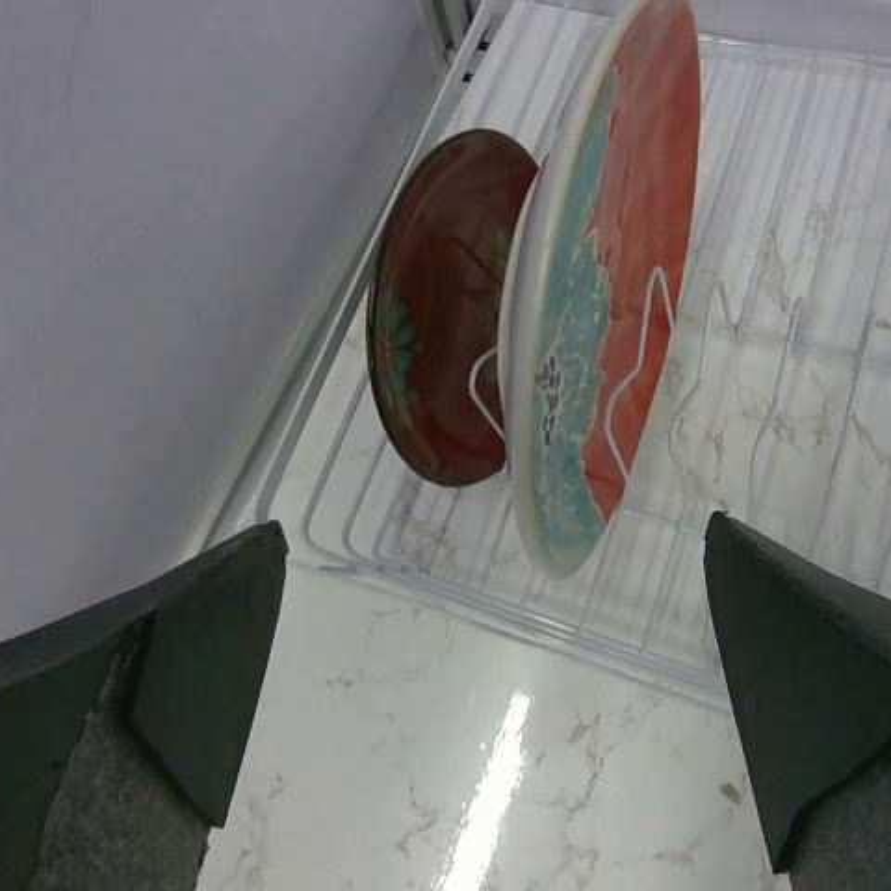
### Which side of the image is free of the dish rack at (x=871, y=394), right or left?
left

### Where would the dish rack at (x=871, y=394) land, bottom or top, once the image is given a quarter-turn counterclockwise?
top

